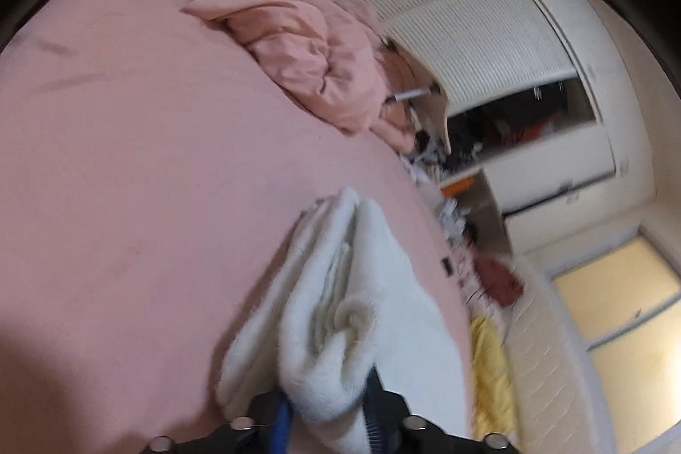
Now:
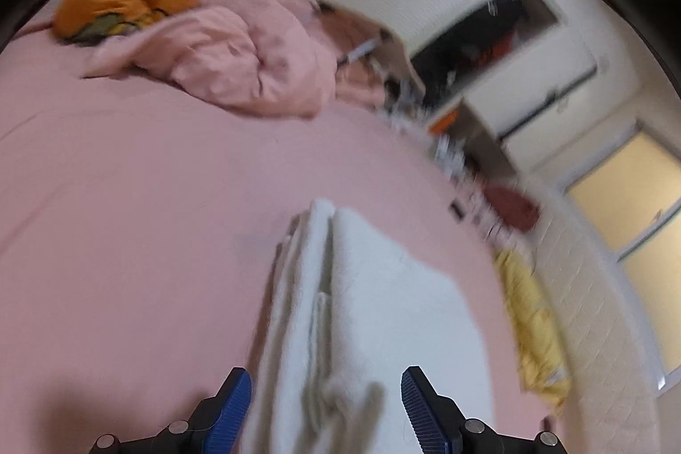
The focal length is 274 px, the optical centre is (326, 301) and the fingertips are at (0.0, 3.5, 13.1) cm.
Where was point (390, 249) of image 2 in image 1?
[399, 251]
